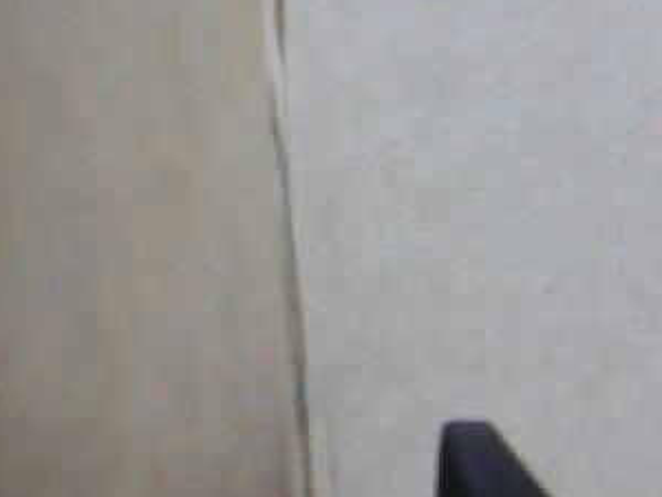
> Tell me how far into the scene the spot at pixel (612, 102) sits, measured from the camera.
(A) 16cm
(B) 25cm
A
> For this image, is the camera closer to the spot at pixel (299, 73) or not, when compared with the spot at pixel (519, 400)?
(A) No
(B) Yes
B
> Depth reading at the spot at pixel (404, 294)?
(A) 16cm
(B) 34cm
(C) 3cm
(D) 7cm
A
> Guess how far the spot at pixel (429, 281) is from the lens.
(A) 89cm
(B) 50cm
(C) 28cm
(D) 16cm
D
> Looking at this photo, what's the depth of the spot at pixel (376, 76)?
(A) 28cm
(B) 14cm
B
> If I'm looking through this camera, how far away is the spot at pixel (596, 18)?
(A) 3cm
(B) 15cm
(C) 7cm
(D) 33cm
B
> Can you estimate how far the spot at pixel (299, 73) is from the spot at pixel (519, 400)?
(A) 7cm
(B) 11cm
A
